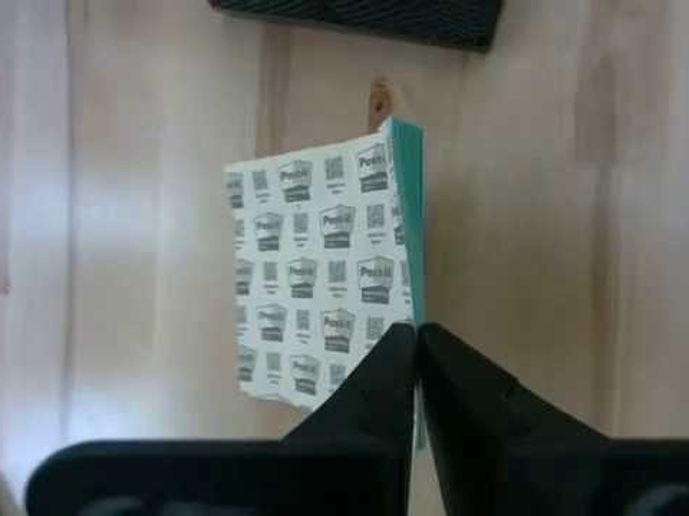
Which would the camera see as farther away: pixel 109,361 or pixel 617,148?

pixel 109,361

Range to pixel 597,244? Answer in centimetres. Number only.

14.1

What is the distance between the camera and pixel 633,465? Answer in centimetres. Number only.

3.3

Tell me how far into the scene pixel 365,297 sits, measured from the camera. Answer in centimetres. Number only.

12.4

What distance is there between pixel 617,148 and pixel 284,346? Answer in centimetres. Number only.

12.2

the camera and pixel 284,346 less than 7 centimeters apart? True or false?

false

